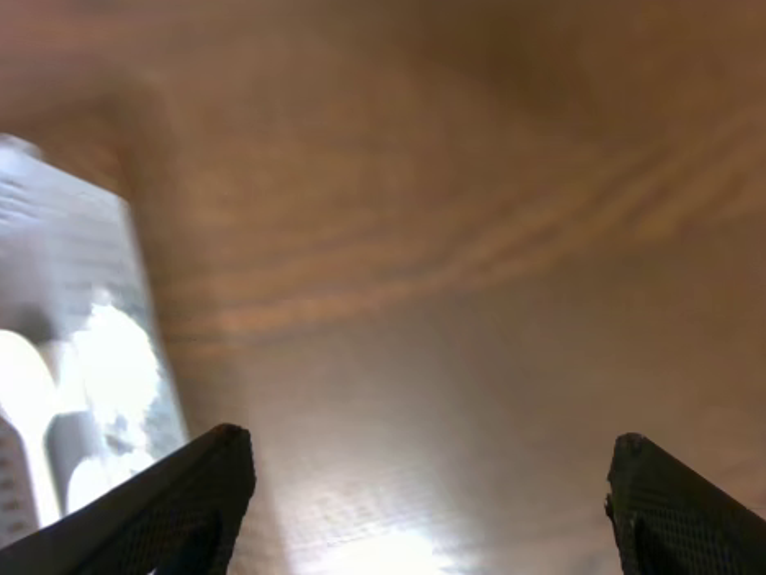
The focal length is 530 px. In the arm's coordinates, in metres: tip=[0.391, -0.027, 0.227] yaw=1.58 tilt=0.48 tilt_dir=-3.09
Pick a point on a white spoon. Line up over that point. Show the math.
White spoon: at (18, 384)
Spot straight below the gripper: (439, 354)
Error right in the picture ~ -0.273 m
Error up in the picture ~ -0.020 m
Picture right, in the arm's axes = (cos(yaw), sin(yaw)) = (cos(1.58), sin(1.58)) = (-0.009, 1.000)
Picture up, in the arm's axes = (-sin(yaw), cos(yaw)) = (-1.000, -0.009)
Move = error right * picture right + error up * picture up = -0.273 * (-0.009, 1.000) + (-0.020) * (-1.000, -0.009) = (0.022, -0.273) m
Goal = tip + move = (0.391, -0.027) + (0.022, -0.273) = (0.413, -0.300) m
Length of the move = sqrt(0.022**2 + (-0.273)**2) = 0.274 m
Lined up before moving (within 0.02 m)? 0.274 >= 0.02, so no
